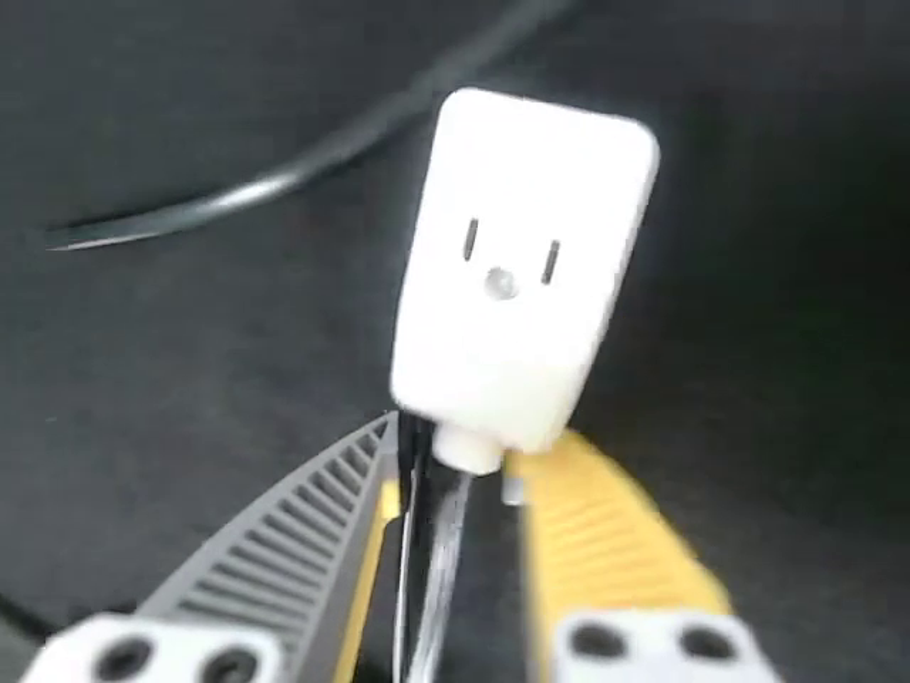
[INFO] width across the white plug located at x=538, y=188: 3 cm.
